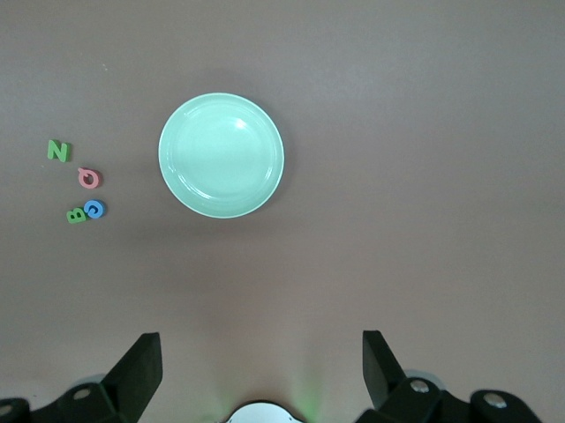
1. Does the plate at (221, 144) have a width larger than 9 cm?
Yes.
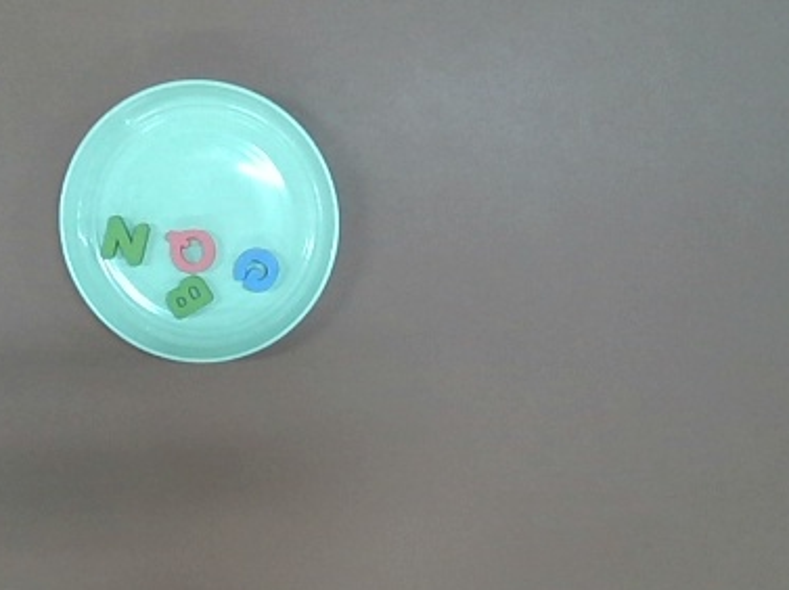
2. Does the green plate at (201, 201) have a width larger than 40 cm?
No.
